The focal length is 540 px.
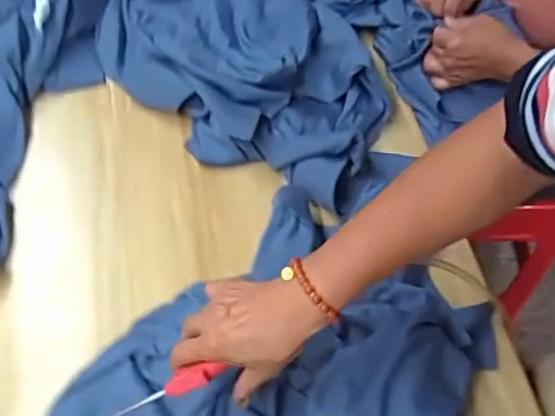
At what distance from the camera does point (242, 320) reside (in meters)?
0.440

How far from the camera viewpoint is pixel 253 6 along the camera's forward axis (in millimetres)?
810

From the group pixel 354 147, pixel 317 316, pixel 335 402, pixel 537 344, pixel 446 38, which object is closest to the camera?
pixel 317 316

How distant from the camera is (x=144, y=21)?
82.5 cm

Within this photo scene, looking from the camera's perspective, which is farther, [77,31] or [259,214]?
[77,31]

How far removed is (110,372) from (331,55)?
52.5 centimetres

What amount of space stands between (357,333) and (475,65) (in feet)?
1.262

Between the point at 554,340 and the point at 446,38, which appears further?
the point at 554,340

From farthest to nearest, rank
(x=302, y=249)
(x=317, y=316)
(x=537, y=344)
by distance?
1. (x=537, y=344)
2. (x=302, y=249)
3. (x=317, y=316)

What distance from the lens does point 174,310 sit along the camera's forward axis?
1.954 ft

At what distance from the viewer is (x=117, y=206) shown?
0.700 metres

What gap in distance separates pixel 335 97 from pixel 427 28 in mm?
148

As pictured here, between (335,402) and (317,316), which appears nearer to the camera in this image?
(317,316)

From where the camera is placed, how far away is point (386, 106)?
30.88 inches

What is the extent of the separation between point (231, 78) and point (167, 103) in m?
0.137

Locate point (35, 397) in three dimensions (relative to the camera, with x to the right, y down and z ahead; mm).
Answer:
(-314, 244, 644)

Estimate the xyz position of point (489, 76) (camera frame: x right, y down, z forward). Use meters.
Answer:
(0.260, -0.158, 0.764)

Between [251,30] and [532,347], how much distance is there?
997mm

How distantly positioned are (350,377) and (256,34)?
0.496 meters

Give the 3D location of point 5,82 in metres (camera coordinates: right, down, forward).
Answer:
(-0.381, -0.172, 0.754)

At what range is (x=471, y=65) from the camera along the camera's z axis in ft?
2.474

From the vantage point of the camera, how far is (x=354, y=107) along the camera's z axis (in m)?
0.775

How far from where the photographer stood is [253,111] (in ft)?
2.391
